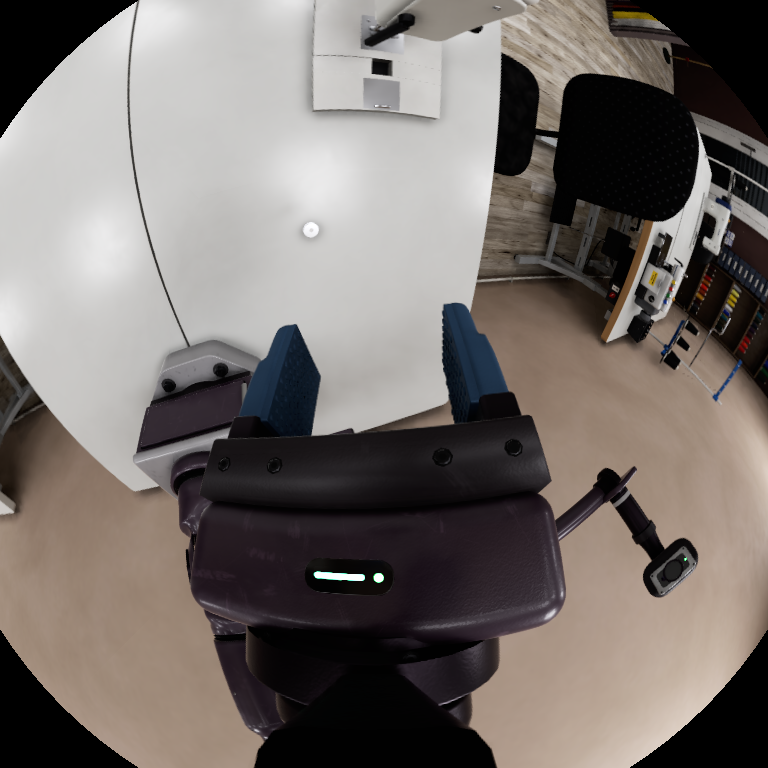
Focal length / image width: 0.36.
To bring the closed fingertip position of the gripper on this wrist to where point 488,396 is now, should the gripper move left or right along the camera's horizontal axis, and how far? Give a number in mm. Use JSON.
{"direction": "right", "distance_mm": 35}

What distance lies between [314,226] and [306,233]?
0.048 feet

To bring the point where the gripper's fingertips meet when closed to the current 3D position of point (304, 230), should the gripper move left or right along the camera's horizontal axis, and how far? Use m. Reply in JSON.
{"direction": "left", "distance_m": 0.104}

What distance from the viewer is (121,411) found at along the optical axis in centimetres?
36.6

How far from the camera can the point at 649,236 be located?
25.45 inches

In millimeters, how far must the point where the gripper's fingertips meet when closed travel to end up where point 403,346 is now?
437

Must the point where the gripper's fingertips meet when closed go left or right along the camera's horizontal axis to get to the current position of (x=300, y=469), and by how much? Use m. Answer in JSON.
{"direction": "left", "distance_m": 0.017}

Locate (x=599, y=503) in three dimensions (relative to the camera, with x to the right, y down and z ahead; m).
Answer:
(0.260, 0.144, 0.237)

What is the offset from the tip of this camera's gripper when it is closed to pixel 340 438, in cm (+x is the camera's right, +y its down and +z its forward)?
(-0.7, 3.3, -6.0)

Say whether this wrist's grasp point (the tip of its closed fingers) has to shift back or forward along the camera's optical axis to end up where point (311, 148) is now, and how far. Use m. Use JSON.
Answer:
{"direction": "forward", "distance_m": 0.125}

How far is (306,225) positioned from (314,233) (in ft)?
0.056

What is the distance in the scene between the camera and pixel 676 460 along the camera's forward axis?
585mm

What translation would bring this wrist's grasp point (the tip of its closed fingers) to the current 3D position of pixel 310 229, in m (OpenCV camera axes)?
(-0.097, -0.194, 0.199)

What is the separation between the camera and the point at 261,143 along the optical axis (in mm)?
225

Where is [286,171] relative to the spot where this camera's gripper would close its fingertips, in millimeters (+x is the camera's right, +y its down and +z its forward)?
(-122, -256, 136)

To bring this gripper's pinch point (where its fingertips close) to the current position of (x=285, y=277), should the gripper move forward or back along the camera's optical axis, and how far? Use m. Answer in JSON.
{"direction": "forward", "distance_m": 0.241}

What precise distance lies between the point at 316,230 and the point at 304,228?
0.017 meters

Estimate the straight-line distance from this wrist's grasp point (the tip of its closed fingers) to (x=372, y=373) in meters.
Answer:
0.449

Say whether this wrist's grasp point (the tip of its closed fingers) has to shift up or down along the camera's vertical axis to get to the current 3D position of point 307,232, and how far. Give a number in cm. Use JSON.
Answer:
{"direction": "up", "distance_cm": 19.0}

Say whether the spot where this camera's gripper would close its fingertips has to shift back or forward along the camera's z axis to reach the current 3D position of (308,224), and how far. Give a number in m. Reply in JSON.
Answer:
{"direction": "forward", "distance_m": 0.192}
